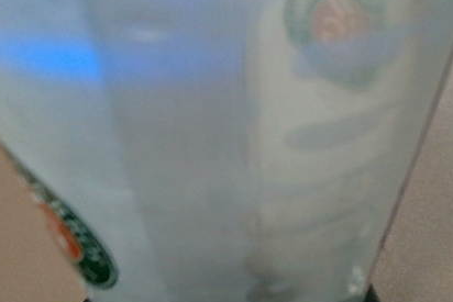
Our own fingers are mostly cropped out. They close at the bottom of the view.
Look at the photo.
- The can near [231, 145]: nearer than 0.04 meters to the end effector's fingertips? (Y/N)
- N
